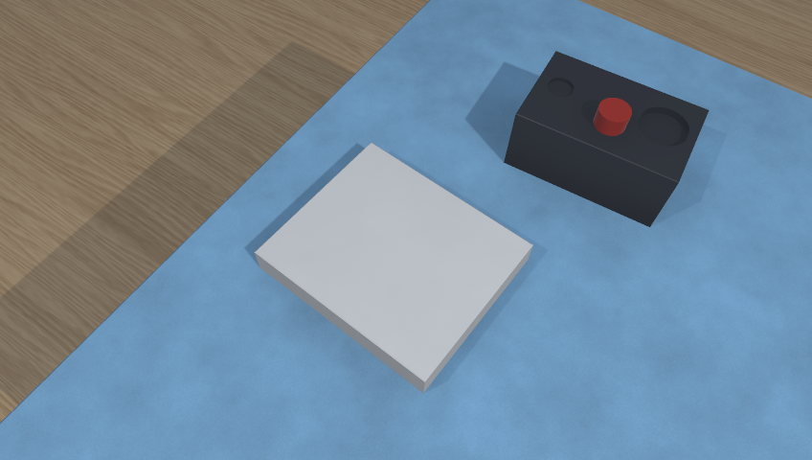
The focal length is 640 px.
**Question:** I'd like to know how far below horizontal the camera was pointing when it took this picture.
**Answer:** 58°

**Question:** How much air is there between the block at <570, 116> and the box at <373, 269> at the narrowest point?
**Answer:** 5.9 centimetres

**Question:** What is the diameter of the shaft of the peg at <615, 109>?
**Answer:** 2.1 centimetres

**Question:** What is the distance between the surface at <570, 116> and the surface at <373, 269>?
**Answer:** 16.4 centimetres

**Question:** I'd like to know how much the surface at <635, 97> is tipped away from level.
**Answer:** 0°

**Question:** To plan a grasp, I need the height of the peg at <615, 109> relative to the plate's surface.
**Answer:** 1.3 centimetres

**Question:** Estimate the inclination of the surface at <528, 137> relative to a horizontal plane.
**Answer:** 90°

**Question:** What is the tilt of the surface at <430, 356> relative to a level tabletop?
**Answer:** 0°

